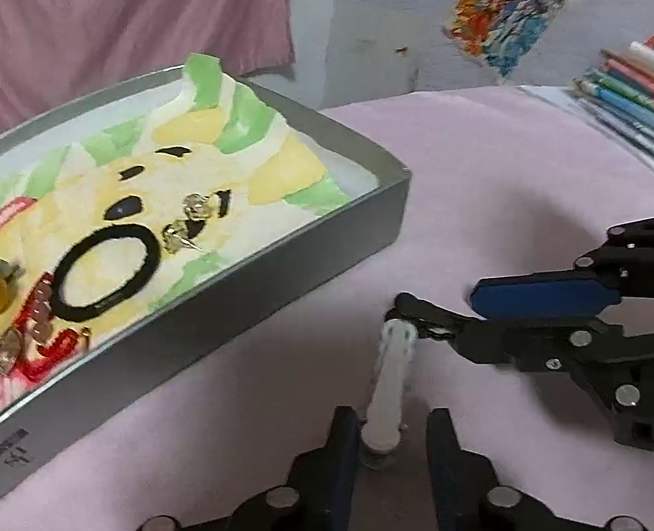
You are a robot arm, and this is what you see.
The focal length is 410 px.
From the lens, the spot at pixel (442, 492) is about 7.6 cm away.
The vector from the spot at pixel (279, 101) to the spot at pixel (319, 26) has a length of 131.9 cm.
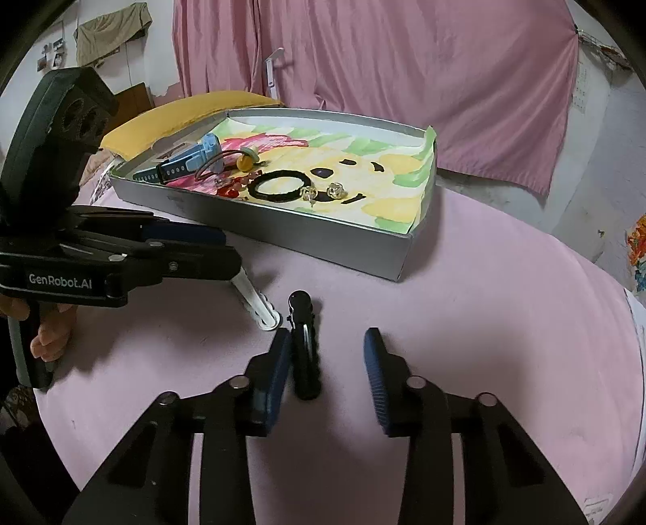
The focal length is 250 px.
From the lens, the spot at pixel (328, 129) is about 32.2 cm away.
The vector from the spot at pixel (235, 158) to the spot at pixel (267, 257) has a length of 15.7 cm.
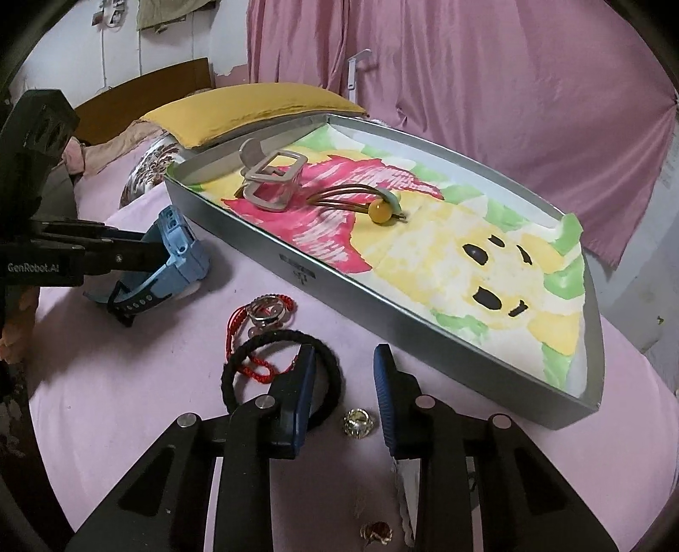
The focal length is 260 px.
From the lens, the spot at pixel (454, 280) is about 16.3 cm away.
The vector from the spot at pixel (447, 182) to the spot at pixel (171, 245) has a length of 27.6 cm.
